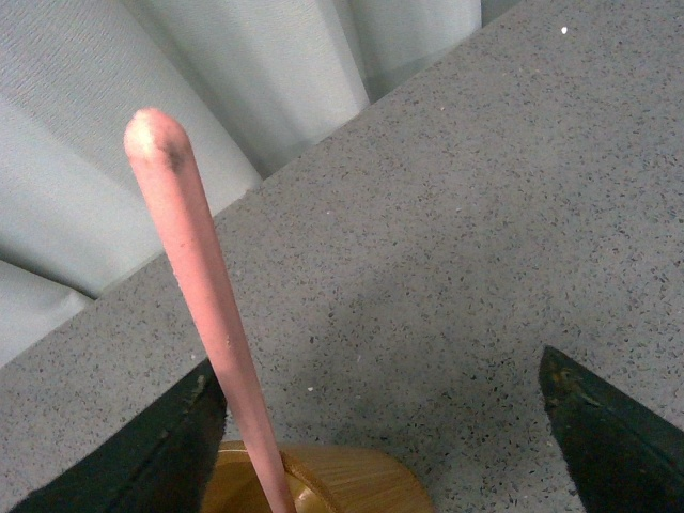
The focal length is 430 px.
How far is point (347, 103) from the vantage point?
1.058 feet

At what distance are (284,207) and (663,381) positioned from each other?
245 mm

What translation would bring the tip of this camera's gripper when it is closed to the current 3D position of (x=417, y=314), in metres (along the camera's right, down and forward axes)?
(0.036, 0.009, 0.151)

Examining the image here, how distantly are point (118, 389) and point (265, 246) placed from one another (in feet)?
0.466

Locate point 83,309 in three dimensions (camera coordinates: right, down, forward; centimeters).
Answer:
(-20.3, 3.8, 33.2)

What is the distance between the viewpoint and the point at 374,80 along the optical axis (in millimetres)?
383

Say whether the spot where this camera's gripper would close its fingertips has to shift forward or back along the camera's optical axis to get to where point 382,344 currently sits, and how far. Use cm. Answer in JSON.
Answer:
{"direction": "forward", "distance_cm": 15.0}

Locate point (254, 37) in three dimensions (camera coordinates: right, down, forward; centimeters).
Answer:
(-5.5, -14.2, 26.8)

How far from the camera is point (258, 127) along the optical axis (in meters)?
0.337

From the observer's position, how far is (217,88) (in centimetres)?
30.0

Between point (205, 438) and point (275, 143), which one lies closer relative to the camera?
point (205, 438)

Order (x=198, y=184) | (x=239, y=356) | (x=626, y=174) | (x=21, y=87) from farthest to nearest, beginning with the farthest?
1. (x=626, y=174)
2. (x=21, y=87)
3. (x=239, y=356)
4. (x=198, y=184)

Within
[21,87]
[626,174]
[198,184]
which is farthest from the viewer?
[626,174]

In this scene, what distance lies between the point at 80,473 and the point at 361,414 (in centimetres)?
19.1

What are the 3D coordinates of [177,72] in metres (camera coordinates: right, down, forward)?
(-0.102, -0.118, 0.262)

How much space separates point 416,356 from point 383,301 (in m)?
0.039

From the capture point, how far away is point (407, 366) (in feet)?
0.790

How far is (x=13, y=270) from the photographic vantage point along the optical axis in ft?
0.955

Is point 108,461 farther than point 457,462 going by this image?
No

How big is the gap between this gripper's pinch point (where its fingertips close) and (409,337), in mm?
151

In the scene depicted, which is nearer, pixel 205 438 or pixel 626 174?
pixel 205 438

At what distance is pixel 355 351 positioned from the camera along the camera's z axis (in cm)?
25.3

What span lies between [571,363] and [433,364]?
151 mm

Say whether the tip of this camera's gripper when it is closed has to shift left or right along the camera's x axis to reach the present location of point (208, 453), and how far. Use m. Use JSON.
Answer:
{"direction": "left", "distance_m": 0.035}

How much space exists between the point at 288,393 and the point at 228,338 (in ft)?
0.626

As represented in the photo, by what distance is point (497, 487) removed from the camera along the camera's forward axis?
20.5 cm

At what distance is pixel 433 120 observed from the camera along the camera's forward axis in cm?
30.5
